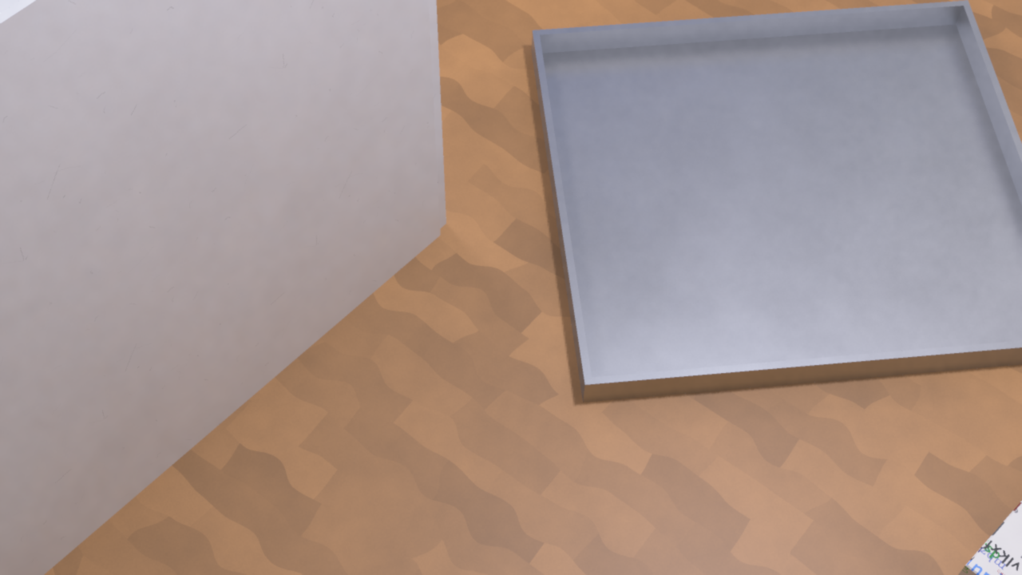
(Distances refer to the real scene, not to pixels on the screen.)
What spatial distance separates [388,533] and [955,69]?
1.628ft

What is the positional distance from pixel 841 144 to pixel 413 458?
0.351 metres

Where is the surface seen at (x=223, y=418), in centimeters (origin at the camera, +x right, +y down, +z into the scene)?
(-16.4, 7.5, 80.5)

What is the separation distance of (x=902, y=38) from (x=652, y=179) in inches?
8.48

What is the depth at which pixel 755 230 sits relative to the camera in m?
0.879

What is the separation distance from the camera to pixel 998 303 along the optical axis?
0.853 m

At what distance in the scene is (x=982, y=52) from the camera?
936mm

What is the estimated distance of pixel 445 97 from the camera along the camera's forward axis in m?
0.937

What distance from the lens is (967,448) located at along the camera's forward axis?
2.639ft

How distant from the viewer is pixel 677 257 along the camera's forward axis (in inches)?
34.16

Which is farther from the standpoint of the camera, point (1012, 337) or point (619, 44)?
point (619, 44)

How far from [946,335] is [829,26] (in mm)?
243

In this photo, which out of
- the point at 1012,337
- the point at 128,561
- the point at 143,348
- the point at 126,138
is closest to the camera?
the point at 126,138

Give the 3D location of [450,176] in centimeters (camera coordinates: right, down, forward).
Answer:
(-3.9, -7.1, 90.3)

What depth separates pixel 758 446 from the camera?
0.803 metres

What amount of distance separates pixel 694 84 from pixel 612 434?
0.873 feet

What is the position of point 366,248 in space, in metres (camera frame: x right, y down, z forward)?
(-0.083, -0.022, 0.814)

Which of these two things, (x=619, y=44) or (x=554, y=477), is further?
(x=619, y=44)

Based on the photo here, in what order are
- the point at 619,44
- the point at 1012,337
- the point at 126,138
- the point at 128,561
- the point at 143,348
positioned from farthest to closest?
the point at 619,44 > the point at 1012,337 > the point at 128,561 > the point at 143,348 > the point at 126,138

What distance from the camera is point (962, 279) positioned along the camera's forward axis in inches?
33.93

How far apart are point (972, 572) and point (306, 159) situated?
1.292 ft

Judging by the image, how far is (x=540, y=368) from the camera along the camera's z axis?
0.828 metres
